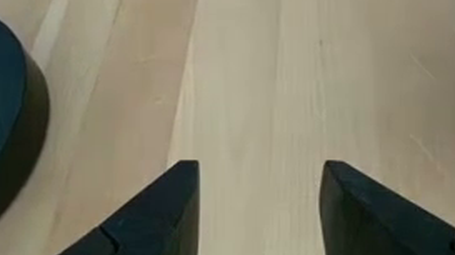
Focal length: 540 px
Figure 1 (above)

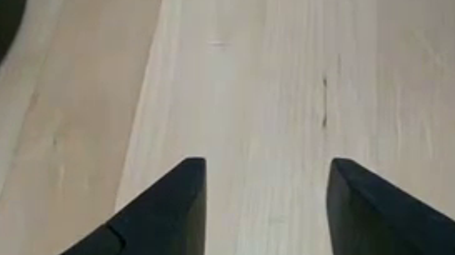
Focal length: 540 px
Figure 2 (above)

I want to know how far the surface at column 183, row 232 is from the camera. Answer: The surface at column 183, row 232 sits about 3.0 inches away.
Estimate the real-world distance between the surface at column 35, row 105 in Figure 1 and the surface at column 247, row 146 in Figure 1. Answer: Estimated: 4.2 inches.
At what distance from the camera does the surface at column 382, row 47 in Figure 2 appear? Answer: Depth: 8.6 inches.
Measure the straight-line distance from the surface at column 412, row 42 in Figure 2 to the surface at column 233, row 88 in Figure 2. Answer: Close to 2.9 inches.
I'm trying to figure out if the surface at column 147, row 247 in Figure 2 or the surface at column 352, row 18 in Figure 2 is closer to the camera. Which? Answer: The surface at column 147, row 247 in Figure 2 is in front.
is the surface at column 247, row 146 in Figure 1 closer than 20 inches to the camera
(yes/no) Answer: yes
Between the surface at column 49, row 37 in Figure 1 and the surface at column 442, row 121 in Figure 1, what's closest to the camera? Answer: That would be the surface at column 442, row 121 in Figure 1.
